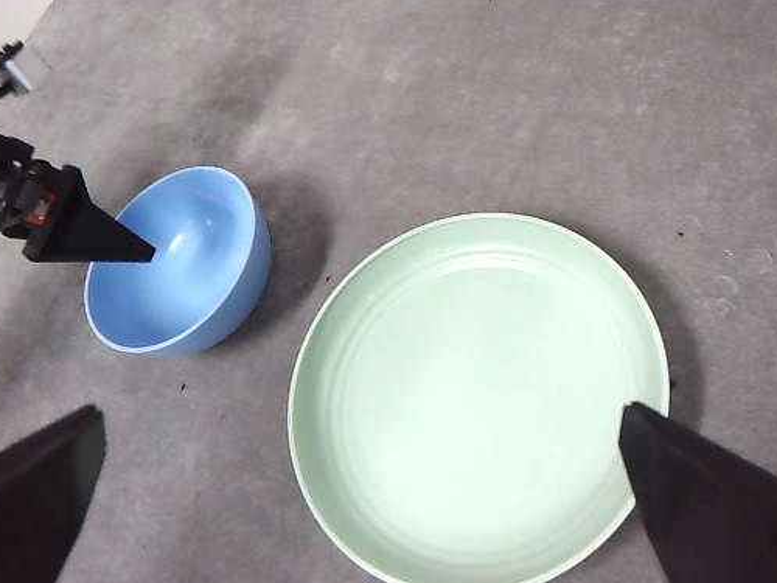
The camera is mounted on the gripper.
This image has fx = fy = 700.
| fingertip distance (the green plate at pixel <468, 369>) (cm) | 26.4 |
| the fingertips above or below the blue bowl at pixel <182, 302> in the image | below |
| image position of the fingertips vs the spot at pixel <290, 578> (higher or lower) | higher |
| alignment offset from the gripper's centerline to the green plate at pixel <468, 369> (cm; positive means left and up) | (-5.7, -12.2) |
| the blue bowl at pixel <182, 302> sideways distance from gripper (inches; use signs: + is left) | +5.0 |
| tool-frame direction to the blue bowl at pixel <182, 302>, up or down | down |
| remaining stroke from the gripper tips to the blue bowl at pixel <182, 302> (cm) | 34.3 |
